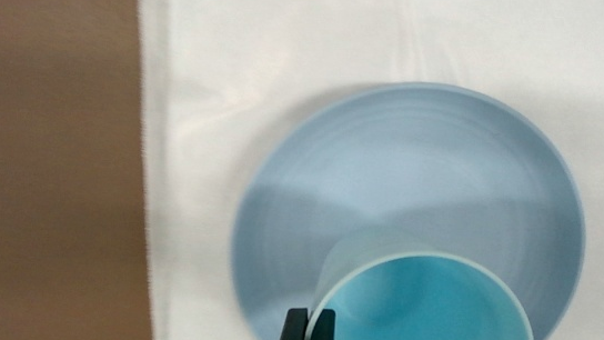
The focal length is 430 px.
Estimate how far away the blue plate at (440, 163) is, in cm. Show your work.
Actual size ≈ 19.9 cm
Opposite edges: (238, 214), (582, 215)
Size in pixels = sqrt((582 - 238)^2 + (215 - 214)^2) = 344 px
Distance from the camera = focal length * actual size / size in pixels = 430 * 19.9 / 344 = 24.9 cm
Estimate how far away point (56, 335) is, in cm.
26.9
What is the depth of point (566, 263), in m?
0.257
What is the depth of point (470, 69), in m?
0.232
